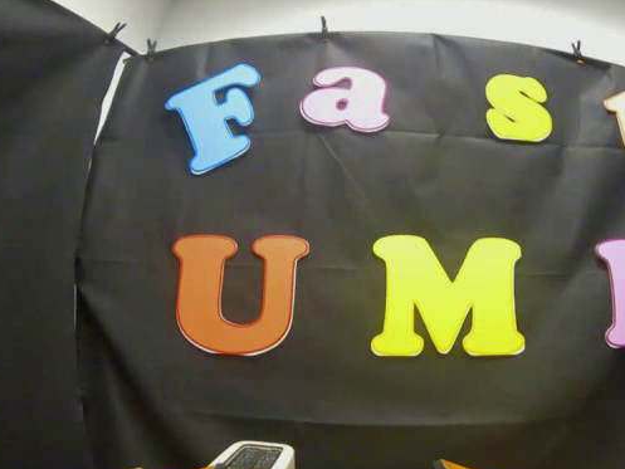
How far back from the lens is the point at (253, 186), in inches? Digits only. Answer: 39.2
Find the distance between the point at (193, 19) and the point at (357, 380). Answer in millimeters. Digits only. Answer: 2063
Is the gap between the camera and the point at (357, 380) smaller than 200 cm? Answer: Yes
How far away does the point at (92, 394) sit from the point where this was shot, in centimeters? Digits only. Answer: 81.8
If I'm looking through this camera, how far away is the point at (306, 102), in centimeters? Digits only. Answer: 105.8
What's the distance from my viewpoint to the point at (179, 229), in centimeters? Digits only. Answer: 96.9
